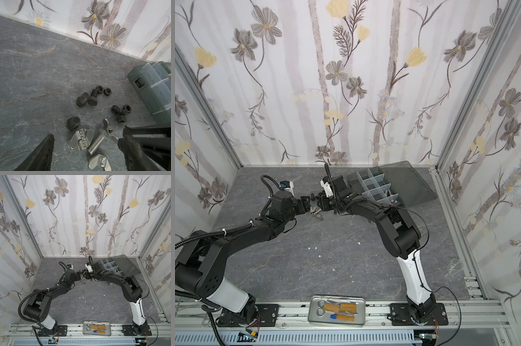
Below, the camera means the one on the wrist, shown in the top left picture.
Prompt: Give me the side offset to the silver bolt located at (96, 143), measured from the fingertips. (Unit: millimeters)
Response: right 18 mm

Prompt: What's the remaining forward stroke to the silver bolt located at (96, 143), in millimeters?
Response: ~61 mm

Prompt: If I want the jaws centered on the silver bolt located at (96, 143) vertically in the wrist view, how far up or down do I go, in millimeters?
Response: down 97 mm

